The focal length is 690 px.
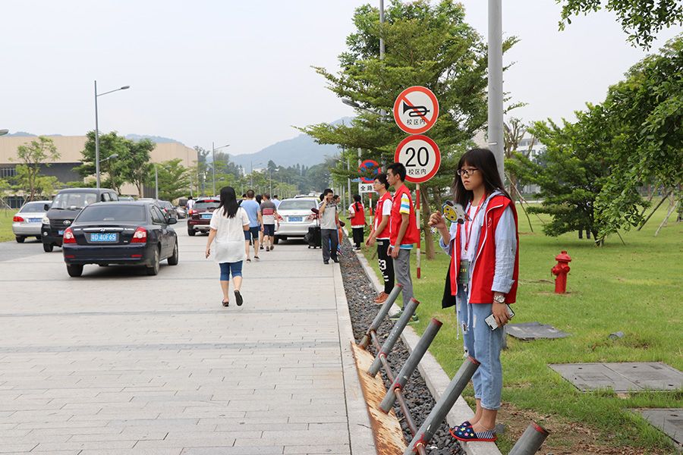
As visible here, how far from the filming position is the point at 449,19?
30516mm

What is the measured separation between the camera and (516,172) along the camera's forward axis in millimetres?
21984

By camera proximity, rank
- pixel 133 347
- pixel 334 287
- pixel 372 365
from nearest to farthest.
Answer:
pixel 372 365 → pixel 133 347 → pixel 334 287

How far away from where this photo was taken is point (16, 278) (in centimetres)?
1368

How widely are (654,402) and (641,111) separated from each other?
6.79ft

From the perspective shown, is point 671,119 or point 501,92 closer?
point 671,119

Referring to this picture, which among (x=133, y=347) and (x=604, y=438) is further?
(x=133, y=347)

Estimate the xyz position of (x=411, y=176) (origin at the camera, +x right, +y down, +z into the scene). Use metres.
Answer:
(1.09, -0.80, 10.73)

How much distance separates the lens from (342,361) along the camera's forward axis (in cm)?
656

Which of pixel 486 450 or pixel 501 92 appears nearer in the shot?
pixel 486 450

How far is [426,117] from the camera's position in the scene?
10492 mm

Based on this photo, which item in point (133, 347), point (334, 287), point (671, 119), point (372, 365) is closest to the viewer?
point (671, 119)

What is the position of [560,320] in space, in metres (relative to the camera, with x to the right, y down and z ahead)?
(2.60, 1.10, 8.20)

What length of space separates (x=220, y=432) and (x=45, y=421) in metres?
1.30

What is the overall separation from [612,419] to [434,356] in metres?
2.08

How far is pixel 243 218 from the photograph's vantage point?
10164 millimetres

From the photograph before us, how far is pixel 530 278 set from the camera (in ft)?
42.2

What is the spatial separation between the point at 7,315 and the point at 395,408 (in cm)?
636

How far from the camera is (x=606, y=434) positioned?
14.2ft

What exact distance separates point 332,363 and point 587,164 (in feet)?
54.1

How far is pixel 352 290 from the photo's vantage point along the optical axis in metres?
12.3

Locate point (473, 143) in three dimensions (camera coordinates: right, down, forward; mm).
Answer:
(3733, -2364, 19484)

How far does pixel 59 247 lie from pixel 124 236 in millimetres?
10490
